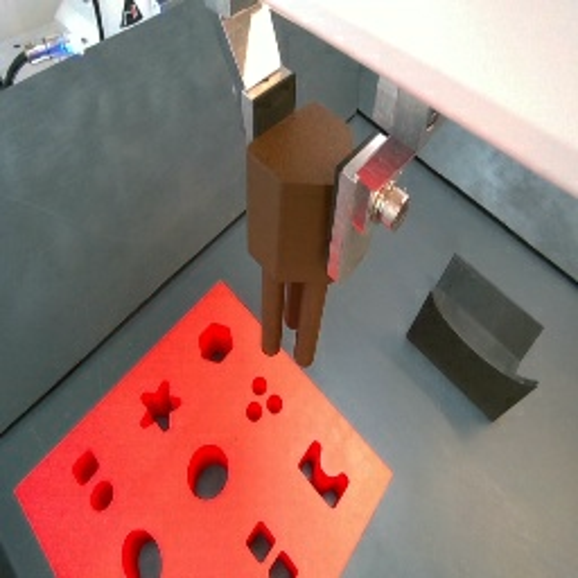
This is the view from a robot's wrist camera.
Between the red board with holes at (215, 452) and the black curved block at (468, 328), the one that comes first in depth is the red board with holes.
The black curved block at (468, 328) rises 6.4 centimetres from the table.
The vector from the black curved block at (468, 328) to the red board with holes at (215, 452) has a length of 32.6 centimetres.
